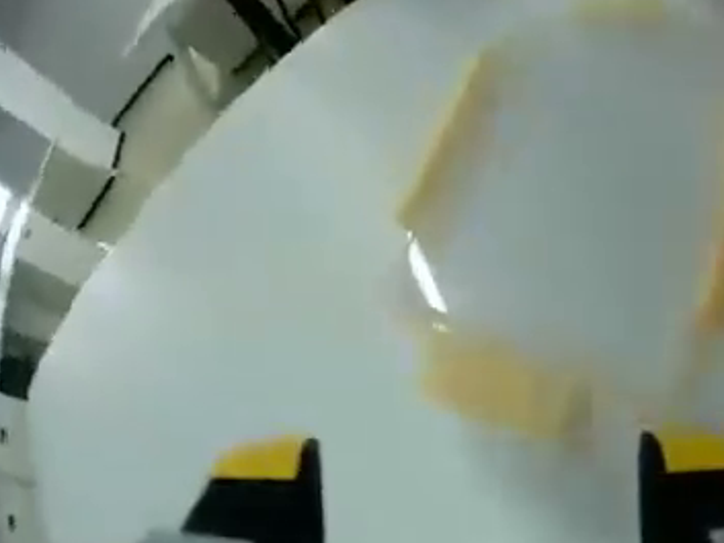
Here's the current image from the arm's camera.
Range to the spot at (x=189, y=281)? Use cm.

The distance from the camera to the spot at (x=189, y=281) is 33.7 cm.

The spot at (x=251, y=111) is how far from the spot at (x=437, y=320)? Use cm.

Taking depth into account, the spot at (x=437, y=320) and the spot at (x=251, y=111) are 29.3 cm apart.

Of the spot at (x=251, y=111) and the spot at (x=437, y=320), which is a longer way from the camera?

Looking at the spot at (x=251, y=111) and the spot at (x=437, y=320), the one further back is the spot at (x=251, y=111).

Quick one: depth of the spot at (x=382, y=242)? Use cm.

The depth of the spot at (x=382, y=242) is 22.5 cm.

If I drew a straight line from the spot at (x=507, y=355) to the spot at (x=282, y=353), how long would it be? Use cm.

The distance of the spot at (x=507, y=355) from the spot at (x=282, y=353) is about 13.2 cm.

